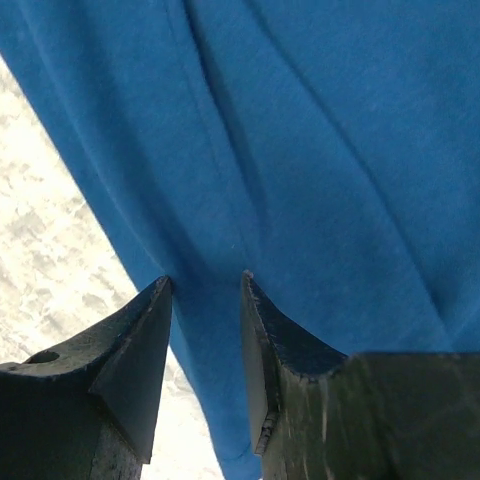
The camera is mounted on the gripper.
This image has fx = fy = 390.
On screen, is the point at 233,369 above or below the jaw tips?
Below

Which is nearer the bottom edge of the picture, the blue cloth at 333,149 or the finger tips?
The finger tips

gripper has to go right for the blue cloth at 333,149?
Yes

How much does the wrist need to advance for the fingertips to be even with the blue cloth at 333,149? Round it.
3 centimeters

